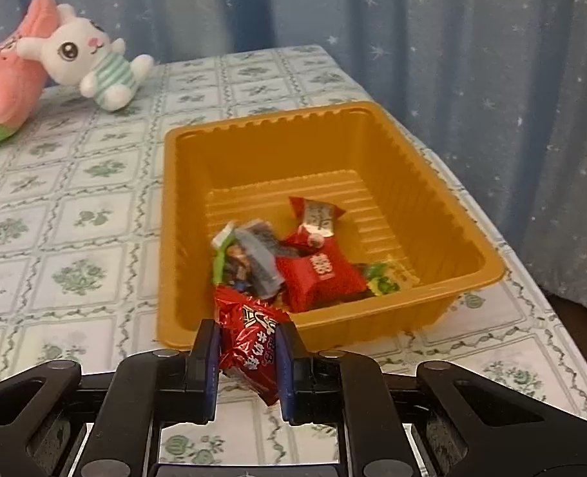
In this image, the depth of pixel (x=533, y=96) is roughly 861 mm.
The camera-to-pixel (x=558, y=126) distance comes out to 995 mm.
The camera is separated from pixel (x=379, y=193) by 447 mm.
